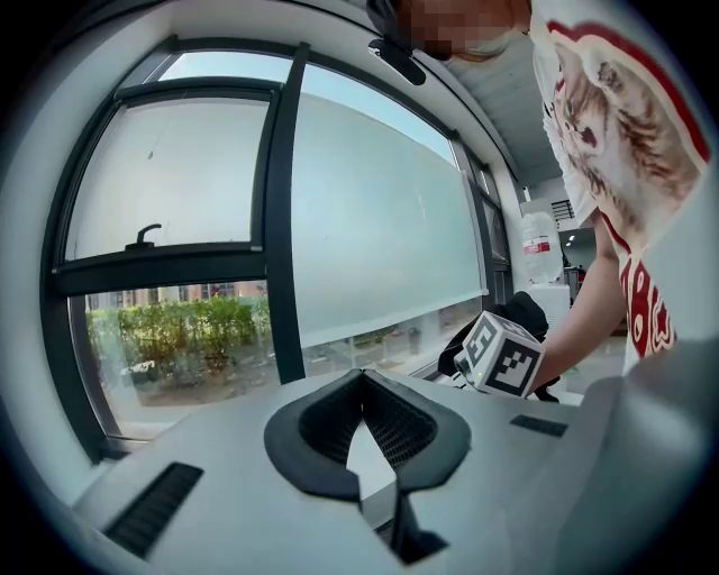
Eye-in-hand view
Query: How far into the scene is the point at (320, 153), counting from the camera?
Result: 65.7 cm.
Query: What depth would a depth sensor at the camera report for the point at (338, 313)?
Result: 66.2 cm.
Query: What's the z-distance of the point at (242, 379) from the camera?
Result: 47.5 cm.
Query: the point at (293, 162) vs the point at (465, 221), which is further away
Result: The point at (465, 221).
